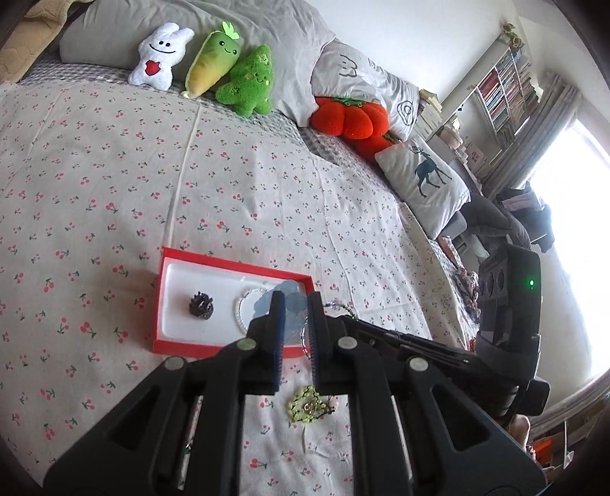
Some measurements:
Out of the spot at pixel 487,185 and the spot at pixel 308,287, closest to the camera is the spot at pixel 308,287.
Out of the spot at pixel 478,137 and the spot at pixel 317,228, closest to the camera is the spot at pixel 317,228.
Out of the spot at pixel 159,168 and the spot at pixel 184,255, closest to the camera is the spot at pixel 184,255.
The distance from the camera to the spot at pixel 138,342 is 174 mm.
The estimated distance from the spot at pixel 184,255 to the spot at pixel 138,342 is 101 mm.
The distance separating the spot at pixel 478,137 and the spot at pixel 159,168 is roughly 2506 mm.
